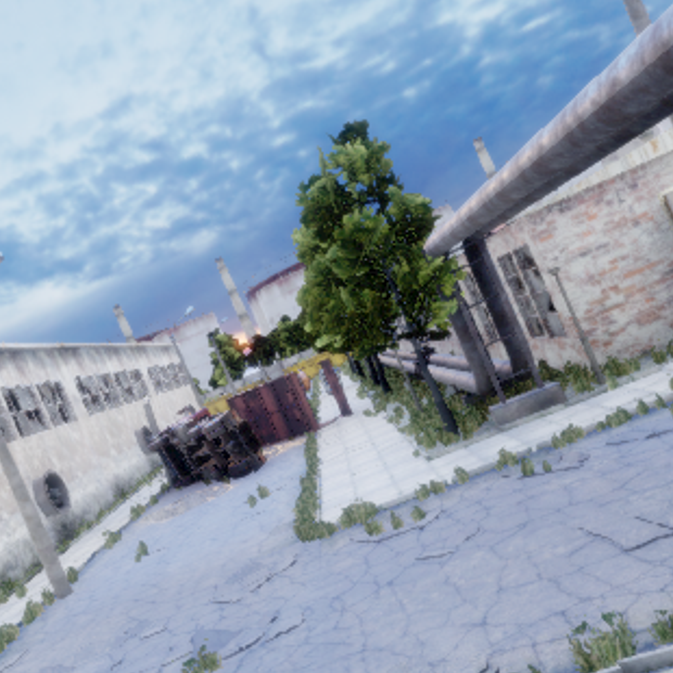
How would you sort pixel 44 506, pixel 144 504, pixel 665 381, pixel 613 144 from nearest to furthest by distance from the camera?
pixel 613 144 → pixel 665 381 → pixel 44 506 → pixel 144 504

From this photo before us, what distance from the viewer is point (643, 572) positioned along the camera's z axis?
8792 mm

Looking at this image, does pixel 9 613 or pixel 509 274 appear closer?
pixel 9 613

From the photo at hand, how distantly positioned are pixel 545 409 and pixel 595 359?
2019 mm

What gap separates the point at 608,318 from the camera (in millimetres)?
21975

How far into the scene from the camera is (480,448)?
709 inches

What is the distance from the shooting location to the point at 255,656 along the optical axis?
10.1 metres

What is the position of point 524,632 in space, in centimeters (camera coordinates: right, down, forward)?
(208, 345, 826)

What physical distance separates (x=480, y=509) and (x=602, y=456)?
2422 millimetres

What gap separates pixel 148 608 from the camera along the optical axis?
1471 cm

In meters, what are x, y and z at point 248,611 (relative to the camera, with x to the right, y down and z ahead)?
(-1.64, 5.05, 12.24)

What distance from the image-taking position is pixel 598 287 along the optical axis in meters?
22.0

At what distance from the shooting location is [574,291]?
72.0ft

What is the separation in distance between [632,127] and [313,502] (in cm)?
1114

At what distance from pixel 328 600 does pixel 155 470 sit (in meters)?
38.1

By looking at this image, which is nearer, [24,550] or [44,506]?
[24,550]

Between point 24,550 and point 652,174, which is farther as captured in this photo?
point 24,550

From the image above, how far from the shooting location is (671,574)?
8.52m

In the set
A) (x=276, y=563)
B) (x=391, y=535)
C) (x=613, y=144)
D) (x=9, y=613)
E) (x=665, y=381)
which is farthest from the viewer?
(x=9, y=613)

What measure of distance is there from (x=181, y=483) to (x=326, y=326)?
17.3 meters

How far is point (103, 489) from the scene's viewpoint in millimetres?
37090

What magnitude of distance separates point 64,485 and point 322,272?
52.2ft

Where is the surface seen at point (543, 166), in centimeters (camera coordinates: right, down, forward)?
(255, -214, 990)
